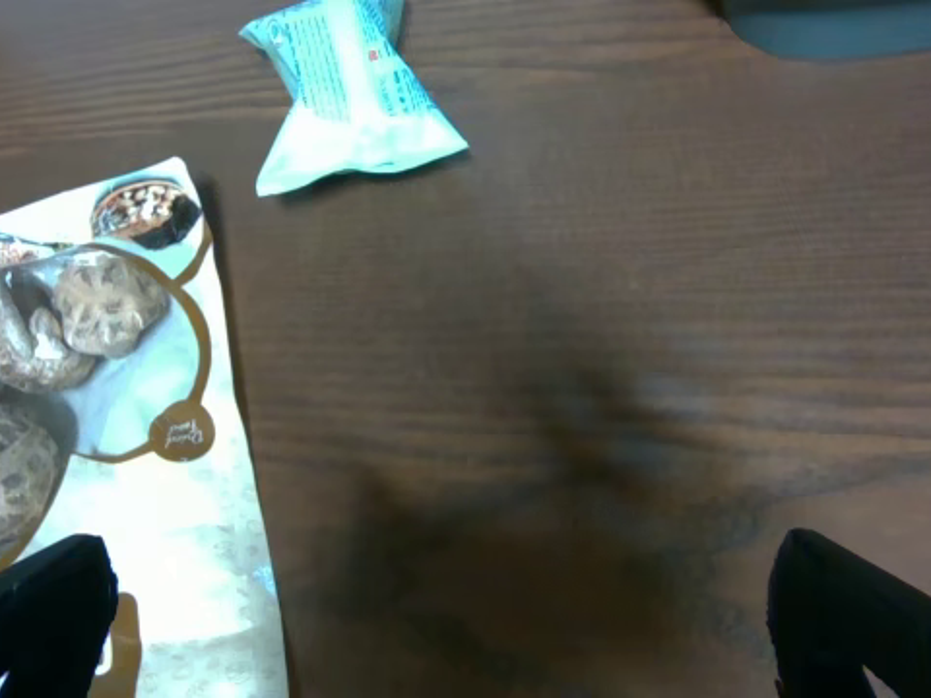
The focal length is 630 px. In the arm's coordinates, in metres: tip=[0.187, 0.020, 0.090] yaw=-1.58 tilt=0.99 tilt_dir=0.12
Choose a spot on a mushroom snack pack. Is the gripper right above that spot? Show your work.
Mushroom snack pack: at (24, 328)
Where the gripper would land: (472, 639)
Error right in the image: about -0.153 m
Error up in the image: about 0.099 m
Image right, in the arm's axes = (cos(yaw), sin(yaw)) = (cos(-1.58), sin(-1.58)) = (-0.009, -1.000)
Image up, in the arm's axes = (-sin(yaw), cos(yaw)) = (1.000, -0.009)
Move = error right * image right + error up * image up = -0.153 * (-0.009, -1.000) + 0.099 * (1.000, -0.009) = (0.100, 0.152) m
Target = tip + move = (0.187, 0.020) + (0.100, 0.152) = (0.287, 0.172) m
Distance to move = sqrt(0.100^2 + 0.152^2) = 0.182 m
Lined up (within 0.02 m)? 0.182 >= 0.02, so no
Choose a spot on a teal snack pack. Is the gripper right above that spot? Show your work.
Teal snack pack: at (369, 125)
Where the gripper would land: (472, 639)
Error right in the image: about -0.032 m
Error up in the image: about 0.188 m
Image right, in the arm's axes = (cos(yaw), sin(yaw)) = (cos(-1.58), sin(-1.58)) = (-0.009, -1.000)
Image up, in the arm's axes = (-sin(yaw), cos(yaw)) = (1.000, -0.009)
Move = error right * image right + error up * image up = -0.032 * (-0.009, -1.000) + 0.188 * (1.000, -0.009) = (0.188, 0.030) m
Target = tip + move = (0.187, 0.020) + (0.188, 0.030) = (0.375, 0.050) m
Distance to move = sqrt(0.188^2 + 0.030^2) = 0.190 m
Lined up (within 0.02 m)? 0.190 >= 0.02, so no
